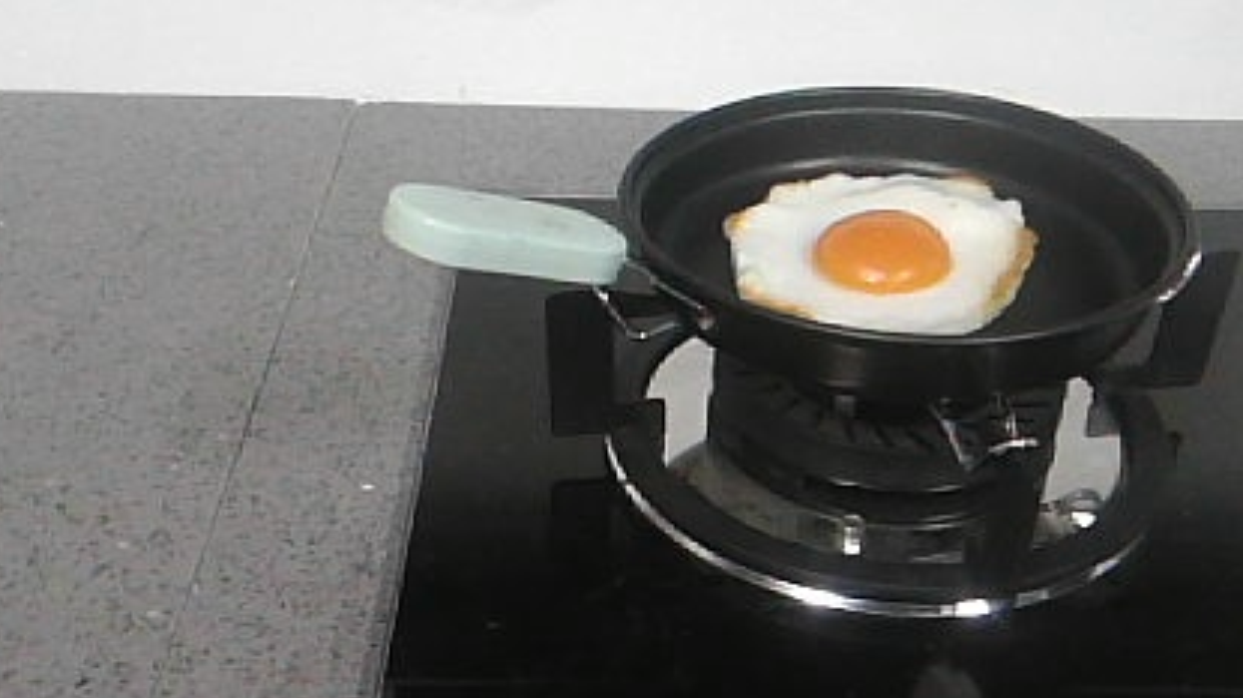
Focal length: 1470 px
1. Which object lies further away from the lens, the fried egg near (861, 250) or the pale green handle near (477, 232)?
The fried egg.
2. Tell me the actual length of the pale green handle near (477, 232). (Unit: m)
Approx. 0.063 m.
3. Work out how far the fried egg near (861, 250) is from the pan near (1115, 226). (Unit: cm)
Approx. 8.2 cm.
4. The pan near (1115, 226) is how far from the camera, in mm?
Approx. 445 mm.
